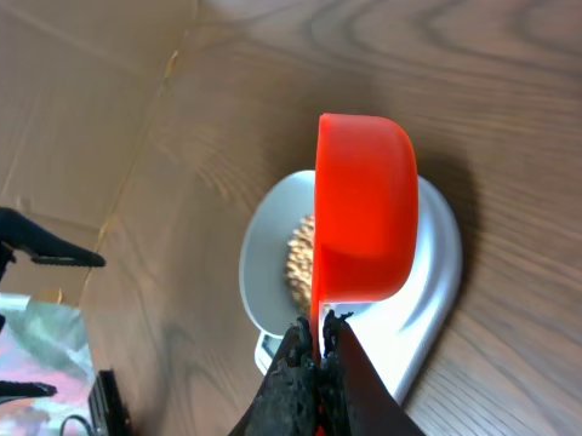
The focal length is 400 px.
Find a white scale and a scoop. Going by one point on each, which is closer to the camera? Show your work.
White scale: pixel (397, 325), depth: about 25.7 cm
Scoop: pixel (366, 189), depth: about 9.9 cm
Compare the depths: 9.9 < 25.7
Closer to the camera: scoop
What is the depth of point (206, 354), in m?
0.481
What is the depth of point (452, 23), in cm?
33.5
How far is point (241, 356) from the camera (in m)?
0.428
